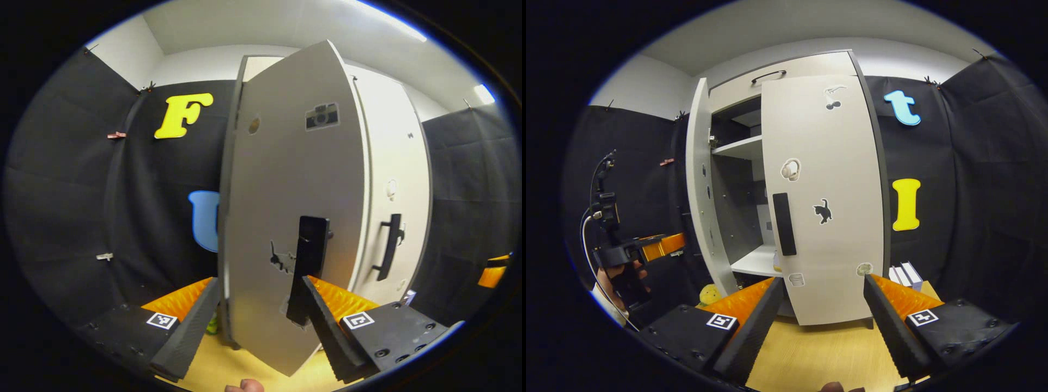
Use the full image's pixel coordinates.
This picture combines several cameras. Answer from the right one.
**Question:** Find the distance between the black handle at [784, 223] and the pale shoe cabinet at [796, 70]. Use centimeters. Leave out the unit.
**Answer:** 51.3

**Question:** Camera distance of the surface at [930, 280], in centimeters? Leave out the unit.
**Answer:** 77.8

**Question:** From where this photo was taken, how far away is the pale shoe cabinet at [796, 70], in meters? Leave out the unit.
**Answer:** 0.414

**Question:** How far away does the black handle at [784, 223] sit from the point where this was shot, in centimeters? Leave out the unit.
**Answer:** 37.6

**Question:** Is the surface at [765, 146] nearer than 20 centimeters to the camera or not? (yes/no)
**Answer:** No

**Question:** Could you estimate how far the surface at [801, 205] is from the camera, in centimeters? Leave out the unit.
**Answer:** 37.9

